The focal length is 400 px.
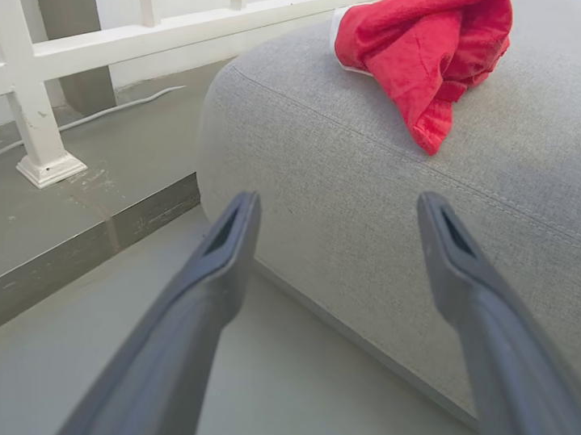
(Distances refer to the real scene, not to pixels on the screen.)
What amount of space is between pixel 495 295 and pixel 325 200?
298 millimetres

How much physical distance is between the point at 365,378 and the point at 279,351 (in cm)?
11.7

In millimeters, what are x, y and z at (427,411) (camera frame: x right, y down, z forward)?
(170, 241, 492)

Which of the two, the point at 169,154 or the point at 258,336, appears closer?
the point at 258,336

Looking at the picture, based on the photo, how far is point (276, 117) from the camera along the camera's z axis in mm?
385

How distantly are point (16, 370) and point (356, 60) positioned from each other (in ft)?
1.702

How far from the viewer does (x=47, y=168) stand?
609mm

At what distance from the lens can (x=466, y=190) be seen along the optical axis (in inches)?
12.09

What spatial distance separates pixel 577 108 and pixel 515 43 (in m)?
0.146

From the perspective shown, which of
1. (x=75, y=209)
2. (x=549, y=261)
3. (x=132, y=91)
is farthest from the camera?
(x=132, y=91)

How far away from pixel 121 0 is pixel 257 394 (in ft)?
2.513

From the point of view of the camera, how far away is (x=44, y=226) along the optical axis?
1.817 ft

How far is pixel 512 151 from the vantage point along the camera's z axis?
1.025 ft

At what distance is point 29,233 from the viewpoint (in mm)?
541

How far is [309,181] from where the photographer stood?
1.236 ft

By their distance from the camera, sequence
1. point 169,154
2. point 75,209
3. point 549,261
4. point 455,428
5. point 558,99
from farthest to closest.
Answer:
point 169,154, point 75,209, point 455,428, point 558,99, point 549,261

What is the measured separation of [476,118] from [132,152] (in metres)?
0.565

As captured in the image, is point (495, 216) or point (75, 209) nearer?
point (495, 216)

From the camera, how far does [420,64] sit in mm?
306

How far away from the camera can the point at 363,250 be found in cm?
36.8

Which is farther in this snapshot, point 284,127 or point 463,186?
point 284,127

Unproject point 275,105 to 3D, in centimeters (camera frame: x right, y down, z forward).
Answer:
(-1.5, -11.3, 38.7)

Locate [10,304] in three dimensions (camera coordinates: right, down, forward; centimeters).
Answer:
(-34.8, 10.8, 51.9)
